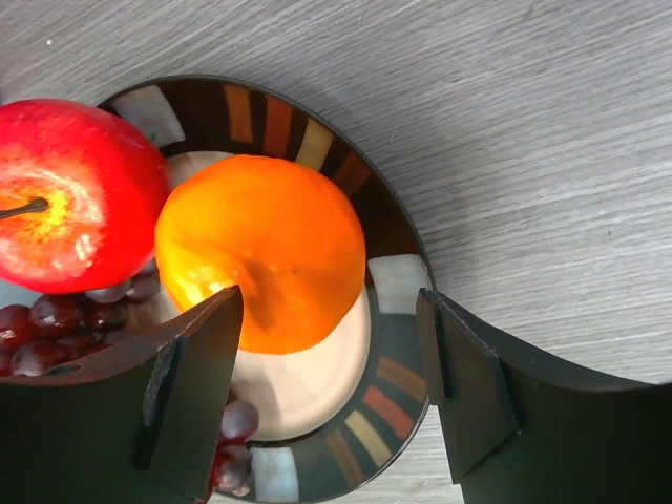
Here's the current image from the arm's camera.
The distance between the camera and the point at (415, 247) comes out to 15.9 centimeters.
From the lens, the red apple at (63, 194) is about 14.1 centimeters away.
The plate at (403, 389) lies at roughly 18.3 centimeters from the camera.
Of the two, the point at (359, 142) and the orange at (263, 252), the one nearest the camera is the orange at (263, 252).
